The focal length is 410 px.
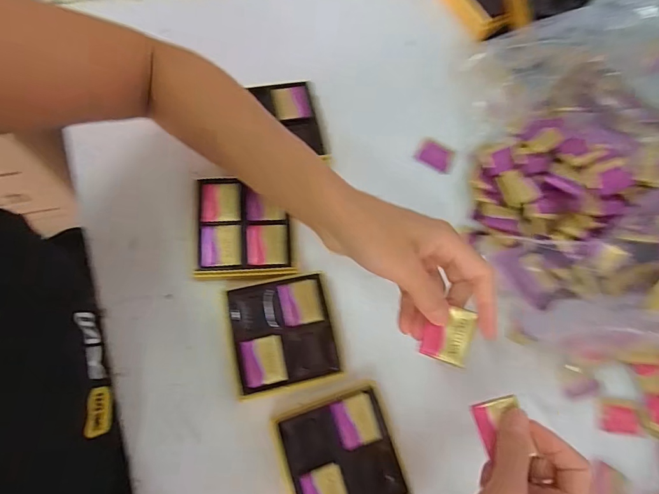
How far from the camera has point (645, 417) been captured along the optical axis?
0.407 meters

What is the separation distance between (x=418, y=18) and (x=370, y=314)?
388mm

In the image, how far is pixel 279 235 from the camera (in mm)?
394

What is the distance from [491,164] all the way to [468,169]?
0.024m

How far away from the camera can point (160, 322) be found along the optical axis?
0.385 m

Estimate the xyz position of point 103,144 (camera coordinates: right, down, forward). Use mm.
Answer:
(-230, -104, 420)

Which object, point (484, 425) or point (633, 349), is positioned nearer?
point (484, 425)

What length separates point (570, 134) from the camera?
45.2 cm

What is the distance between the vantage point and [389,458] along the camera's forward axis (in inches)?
13.95

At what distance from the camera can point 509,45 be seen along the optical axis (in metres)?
0.452

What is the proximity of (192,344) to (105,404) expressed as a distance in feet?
0.286

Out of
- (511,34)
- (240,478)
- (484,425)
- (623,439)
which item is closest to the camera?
(484,425)

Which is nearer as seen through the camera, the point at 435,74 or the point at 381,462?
the point at 381,462

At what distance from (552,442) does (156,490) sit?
309 millimetres

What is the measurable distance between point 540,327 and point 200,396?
33.0 centimetres

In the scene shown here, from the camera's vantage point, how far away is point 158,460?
0.349m

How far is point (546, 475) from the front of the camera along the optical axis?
0.282m

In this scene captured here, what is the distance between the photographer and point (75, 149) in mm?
416

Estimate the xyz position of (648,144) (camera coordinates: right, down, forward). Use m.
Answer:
(0.343, -0.110, 0.444)

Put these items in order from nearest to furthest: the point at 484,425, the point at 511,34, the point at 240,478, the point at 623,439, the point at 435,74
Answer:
the point at 484,425 → the point at 240,478 → the point at 623,439 → the point at 511,34 → the point at 435,74

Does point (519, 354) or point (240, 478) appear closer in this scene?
point (240, 478)

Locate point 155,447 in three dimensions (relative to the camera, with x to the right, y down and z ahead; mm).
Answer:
(-149, 171, 352)

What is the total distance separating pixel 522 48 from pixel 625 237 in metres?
0.229
